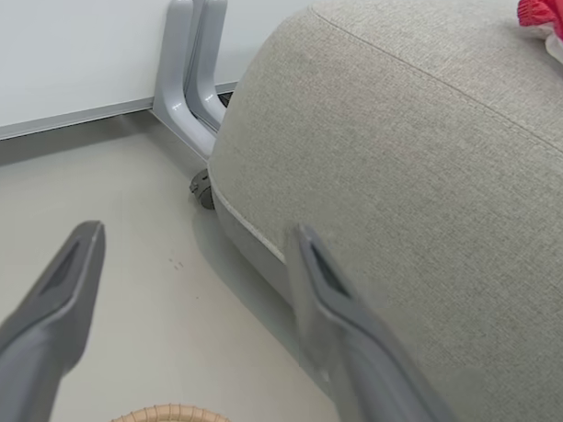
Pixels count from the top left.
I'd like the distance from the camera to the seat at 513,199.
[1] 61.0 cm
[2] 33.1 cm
[2] 33.1 cm
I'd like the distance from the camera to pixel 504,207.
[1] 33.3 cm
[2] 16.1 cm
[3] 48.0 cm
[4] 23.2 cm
[1] 33.3 cm
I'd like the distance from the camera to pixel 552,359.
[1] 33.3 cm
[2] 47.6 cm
[1] 33.3 cm
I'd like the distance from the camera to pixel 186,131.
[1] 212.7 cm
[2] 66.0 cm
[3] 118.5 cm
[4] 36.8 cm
[2] 66.0 cm
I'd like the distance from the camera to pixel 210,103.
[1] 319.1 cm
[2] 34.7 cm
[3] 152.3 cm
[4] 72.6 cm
[4] 72.6 cm
